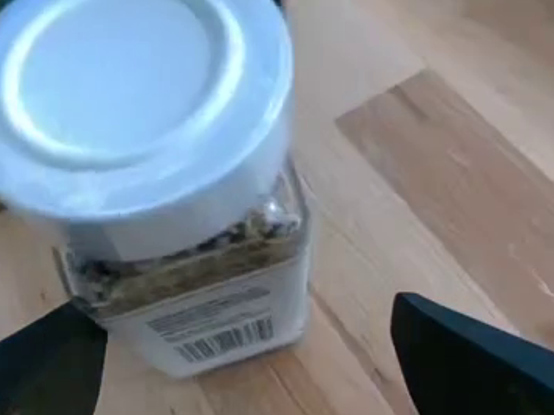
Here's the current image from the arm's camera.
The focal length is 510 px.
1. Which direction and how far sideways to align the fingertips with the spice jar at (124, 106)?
0.8 in to the left.
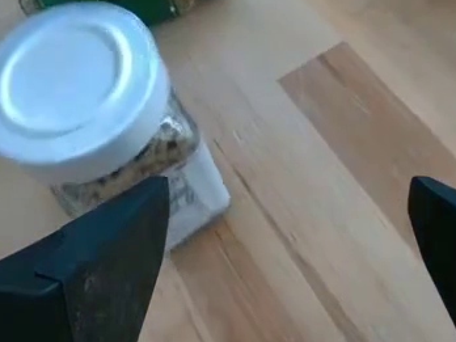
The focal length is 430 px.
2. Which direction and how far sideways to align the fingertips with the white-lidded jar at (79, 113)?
1.9 in to the left.
